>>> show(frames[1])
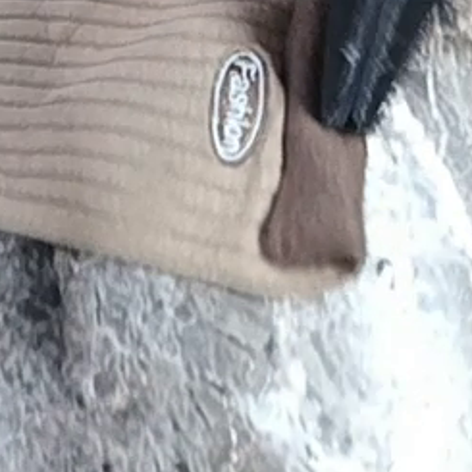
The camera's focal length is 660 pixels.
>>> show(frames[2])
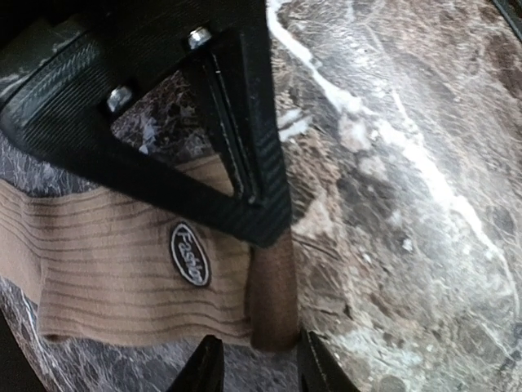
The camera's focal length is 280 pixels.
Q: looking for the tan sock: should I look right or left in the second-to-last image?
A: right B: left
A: B
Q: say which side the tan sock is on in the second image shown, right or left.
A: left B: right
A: A
